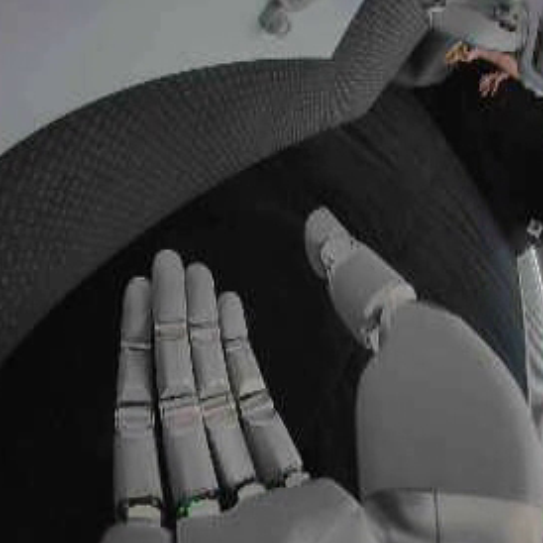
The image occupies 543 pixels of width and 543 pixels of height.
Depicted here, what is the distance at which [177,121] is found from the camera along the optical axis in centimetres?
21.8

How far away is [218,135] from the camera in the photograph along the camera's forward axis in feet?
0.934

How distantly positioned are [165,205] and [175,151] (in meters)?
0.061

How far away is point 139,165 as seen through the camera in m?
0.214

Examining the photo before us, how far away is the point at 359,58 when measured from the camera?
0.404 meters

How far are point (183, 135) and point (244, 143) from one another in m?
0.122

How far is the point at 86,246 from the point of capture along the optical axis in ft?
0.698

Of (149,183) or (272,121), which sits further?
(272,121)

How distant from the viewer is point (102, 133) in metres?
0.160

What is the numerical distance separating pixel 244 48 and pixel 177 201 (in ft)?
0.509

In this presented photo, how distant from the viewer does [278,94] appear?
1.034 feet

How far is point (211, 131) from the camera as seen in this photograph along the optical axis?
269 millimetres

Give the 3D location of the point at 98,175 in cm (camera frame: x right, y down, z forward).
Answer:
(-13.1, -6.2, 18.0)

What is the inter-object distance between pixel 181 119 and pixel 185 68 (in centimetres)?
4.6

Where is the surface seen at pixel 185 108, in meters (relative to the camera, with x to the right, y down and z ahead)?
(-0.075, -0.112, 0.213)

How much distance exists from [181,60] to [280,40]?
0.112 metres

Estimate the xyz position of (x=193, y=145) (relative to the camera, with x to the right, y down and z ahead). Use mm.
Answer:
(-80, -103, 260)

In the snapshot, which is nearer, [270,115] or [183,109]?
[183,109]

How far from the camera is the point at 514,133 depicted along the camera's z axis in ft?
6.335

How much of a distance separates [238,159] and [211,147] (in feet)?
0.265
